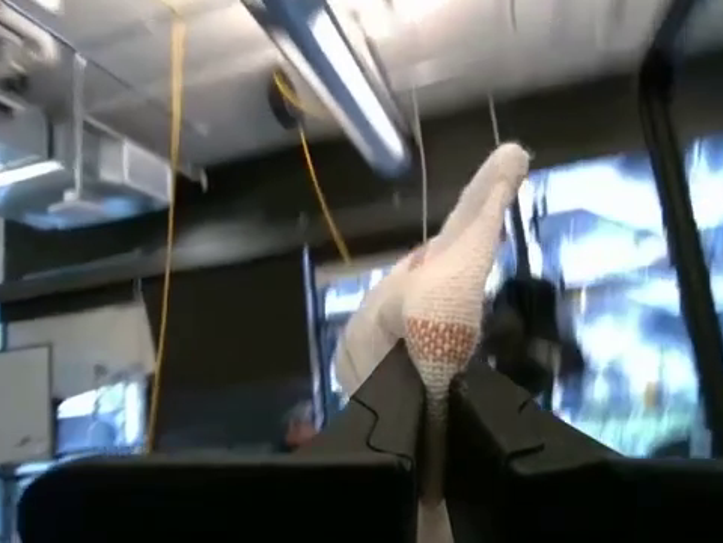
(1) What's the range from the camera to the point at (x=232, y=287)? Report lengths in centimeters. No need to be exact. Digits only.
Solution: 371
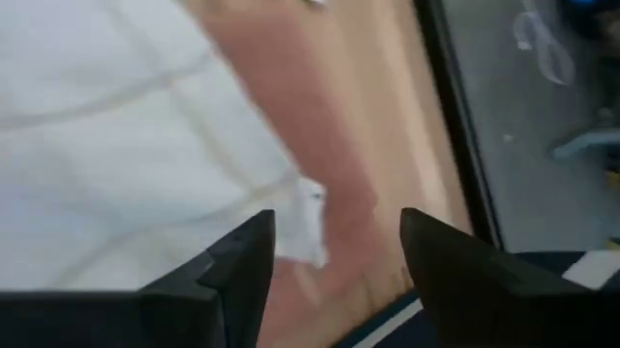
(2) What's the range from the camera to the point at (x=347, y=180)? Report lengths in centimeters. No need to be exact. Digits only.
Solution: 23
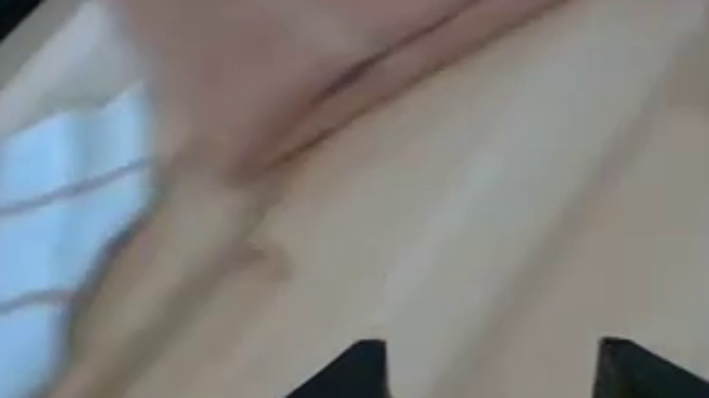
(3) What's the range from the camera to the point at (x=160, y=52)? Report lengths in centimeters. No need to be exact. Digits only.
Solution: 37
